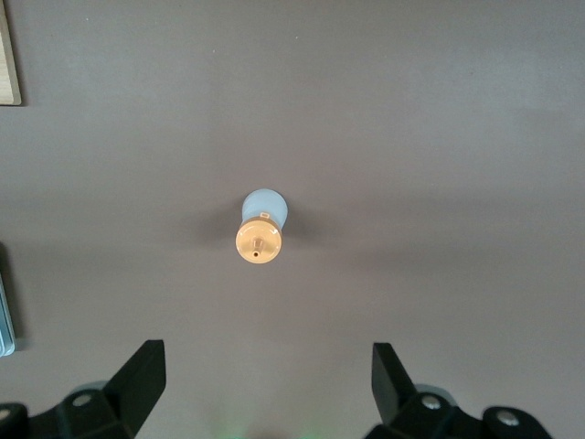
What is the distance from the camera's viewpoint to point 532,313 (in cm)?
62.7

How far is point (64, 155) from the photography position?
531 mm

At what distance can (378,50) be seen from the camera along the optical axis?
50.6 centimetres

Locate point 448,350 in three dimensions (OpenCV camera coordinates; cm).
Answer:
(28.1, 23.7, 64.2)

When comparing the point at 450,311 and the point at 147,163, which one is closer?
the point at 147,163

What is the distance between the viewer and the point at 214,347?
0.626 meters

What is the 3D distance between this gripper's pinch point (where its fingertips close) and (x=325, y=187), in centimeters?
41.3

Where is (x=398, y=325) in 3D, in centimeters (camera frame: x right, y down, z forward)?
(18.3, 18.4, 62.5)

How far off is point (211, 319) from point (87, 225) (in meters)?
0.254

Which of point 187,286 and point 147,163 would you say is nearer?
point 147,163

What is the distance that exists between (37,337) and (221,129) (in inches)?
19.11

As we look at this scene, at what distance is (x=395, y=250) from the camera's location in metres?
0.587

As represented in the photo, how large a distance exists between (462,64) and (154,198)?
504 mm

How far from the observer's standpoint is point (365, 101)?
0.524 m

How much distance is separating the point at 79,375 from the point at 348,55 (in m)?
0.707

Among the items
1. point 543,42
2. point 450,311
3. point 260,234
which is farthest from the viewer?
point 450,311

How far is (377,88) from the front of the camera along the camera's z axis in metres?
0.519

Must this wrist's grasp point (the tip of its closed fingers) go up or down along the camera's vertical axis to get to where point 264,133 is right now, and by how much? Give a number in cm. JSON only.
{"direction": "up", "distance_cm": 19.2}

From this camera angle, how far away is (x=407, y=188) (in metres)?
0.561

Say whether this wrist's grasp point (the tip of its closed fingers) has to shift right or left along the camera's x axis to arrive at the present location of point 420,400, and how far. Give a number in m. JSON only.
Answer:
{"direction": "right", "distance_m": 0.049}

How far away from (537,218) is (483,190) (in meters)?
0.110

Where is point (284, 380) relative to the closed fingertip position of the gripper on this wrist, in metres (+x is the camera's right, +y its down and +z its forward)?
(-0.008, 0.233, 0.485)

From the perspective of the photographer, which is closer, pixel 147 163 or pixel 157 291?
pixel 147 163

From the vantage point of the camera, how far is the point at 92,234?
1.852 ft

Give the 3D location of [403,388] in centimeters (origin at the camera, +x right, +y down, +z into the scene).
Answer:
(3.6, 5.5, 11.5)

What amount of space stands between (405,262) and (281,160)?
0.877 ft

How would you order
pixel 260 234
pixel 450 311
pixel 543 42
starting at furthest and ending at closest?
pixel 450 311
pixel 543 42
pixel 260 234
